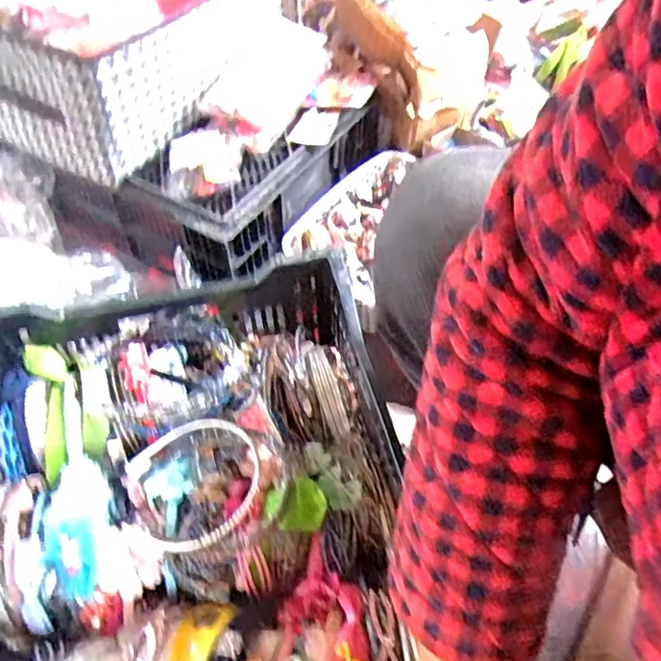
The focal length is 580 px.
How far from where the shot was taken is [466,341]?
28.7cm

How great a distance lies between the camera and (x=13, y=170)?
3.064 ft

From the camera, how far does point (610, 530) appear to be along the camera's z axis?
0.382 meters

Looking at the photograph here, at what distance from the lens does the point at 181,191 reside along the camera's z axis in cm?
76.3

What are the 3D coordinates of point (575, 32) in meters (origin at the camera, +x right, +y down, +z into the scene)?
(0.495, -0.601, 1.171)

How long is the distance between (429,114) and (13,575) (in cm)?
79.0

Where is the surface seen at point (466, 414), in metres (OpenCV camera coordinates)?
(0.068, 0.042, 0.291)

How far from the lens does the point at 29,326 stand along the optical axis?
61.9 cm

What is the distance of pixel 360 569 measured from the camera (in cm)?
54.5

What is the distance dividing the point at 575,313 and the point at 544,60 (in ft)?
3.572

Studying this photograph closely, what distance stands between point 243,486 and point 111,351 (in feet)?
0.701

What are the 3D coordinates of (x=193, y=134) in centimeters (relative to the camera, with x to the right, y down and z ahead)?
(-19.0, -27.1, 80.5)

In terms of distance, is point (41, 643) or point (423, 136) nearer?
point (41, 643)

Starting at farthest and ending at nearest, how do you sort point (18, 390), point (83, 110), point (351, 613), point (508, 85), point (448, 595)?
point (508, 85), point (83, 110), point (18, 390), point (351, 613), point (448, 595)

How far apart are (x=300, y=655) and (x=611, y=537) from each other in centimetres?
26.0

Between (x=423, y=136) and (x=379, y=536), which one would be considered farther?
(x=423, y=136)

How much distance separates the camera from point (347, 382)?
0.642m

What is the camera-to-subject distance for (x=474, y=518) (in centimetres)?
29.9

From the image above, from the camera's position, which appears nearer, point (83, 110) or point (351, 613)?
point (351, 613)

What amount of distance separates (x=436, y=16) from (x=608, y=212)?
1.193m

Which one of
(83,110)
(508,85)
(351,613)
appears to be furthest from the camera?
(508,85)

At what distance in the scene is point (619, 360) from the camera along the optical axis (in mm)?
232

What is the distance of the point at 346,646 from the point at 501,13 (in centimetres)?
132.5
